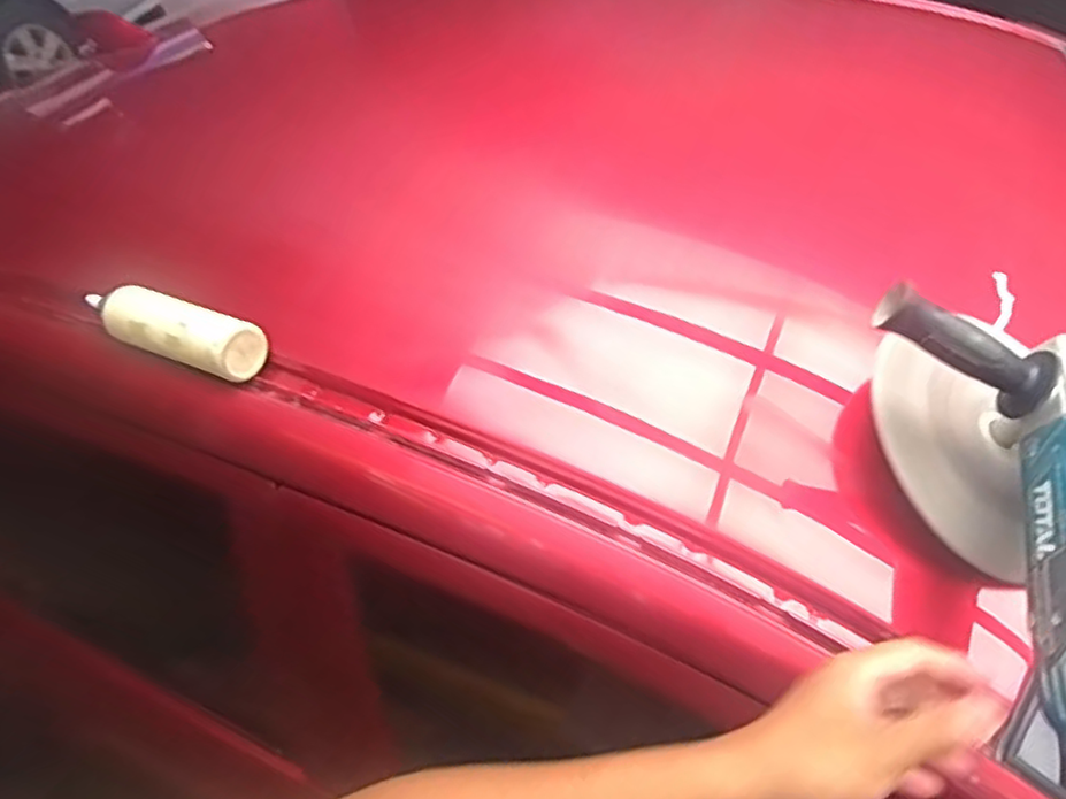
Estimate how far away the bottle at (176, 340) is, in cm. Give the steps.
Opposite edges: (84, 298), (267, 360)
True size ~ 17.6 cm
Size in the image = sqrt((267 - 84)**2 + (360 - 298)**2) = 193 px
Focal length ~ 740 px
Distance = focal length * true size / size in the image = 740 * 17.6 / 193 = 67.5 cm
